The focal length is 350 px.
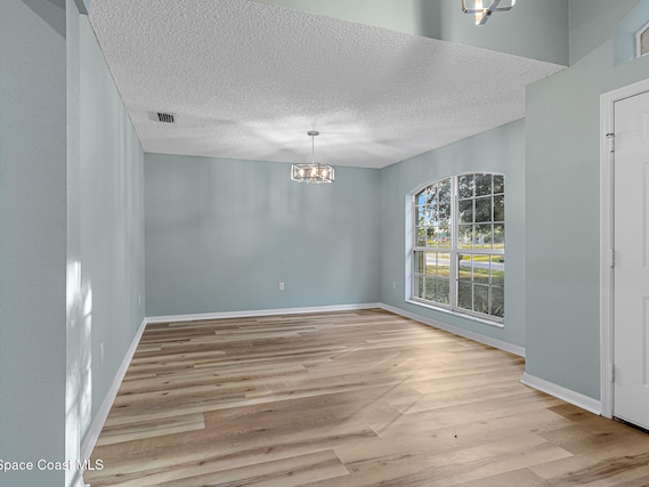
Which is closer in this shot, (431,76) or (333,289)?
(431,76)

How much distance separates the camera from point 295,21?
80.6 inches

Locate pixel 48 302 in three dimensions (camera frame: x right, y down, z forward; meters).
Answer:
(-1.18, 0.25, 1.45)

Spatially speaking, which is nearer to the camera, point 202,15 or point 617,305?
point 202,15

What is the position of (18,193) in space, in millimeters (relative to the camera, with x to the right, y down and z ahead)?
(-1280, -210, 1419)

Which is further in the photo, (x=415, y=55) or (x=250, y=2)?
(x=415, y=55)

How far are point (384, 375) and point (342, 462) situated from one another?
1348 millimetres

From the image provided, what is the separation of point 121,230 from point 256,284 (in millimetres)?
2790

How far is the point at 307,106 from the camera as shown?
3.35 metres

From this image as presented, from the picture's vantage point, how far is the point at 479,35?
2404 mm

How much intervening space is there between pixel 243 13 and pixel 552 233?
8.85 ft

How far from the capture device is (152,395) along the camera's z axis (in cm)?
268

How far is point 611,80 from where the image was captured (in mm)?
2435

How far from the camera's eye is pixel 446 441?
211 centimetres

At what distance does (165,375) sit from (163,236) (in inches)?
103

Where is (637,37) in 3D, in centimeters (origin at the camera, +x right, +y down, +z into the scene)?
(214, -142, 246)

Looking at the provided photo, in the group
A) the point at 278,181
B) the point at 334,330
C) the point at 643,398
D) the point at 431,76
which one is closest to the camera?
the point at 643,398

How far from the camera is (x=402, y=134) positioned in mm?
4255

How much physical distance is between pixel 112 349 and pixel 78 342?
1.11 m

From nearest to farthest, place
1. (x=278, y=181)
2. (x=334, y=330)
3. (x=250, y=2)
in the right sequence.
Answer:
(x=250, y=2) < (x=334, y=330) < (x=278, y=181)

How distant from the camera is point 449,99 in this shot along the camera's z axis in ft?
10.6

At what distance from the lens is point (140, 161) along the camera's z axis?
458cm

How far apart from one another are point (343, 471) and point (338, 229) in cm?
456
